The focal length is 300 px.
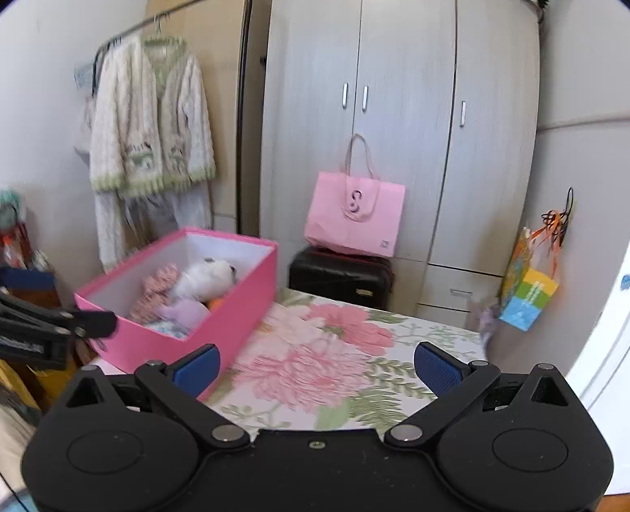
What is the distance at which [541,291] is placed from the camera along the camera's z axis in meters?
0.637

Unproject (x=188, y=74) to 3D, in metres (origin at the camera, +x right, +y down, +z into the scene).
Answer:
(-0.523, -0.767, 1.016)

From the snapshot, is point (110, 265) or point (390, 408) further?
point (110, 265)

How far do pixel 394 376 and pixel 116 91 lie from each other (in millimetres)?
1175

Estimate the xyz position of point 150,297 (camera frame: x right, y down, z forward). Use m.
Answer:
(-0.261, 0.061, 0.425)

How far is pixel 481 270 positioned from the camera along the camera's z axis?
1102 millimetres

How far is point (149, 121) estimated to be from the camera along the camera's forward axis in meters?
0.926

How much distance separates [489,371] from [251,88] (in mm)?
1450

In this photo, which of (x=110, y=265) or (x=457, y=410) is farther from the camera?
(x=110, y=265)

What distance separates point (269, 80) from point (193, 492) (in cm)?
123.6

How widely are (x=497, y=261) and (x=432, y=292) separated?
1.016ft

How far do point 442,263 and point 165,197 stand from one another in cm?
132.8

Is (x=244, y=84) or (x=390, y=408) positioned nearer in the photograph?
(x=390, y=408)

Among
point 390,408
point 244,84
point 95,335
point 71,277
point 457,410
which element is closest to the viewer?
point 457,410

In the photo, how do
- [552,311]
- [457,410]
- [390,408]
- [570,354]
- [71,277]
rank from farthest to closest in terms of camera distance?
[71,277], [552,311], [570,354], [390,408], [457,410]

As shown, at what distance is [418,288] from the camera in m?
1.201

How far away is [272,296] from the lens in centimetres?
54.3

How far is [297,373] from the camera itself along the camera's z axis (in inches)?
15.53

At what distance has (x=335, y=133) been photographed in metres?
1.053

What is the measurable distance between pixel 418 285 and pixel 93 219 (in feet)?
5.607

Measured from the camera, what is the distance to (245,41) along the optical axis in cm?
106.2

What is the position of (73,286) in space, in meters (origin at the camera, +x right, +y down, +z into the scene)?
(-1.341, 0.139, 1.281)

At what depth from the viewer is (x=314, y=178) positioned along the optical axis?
3.727ft
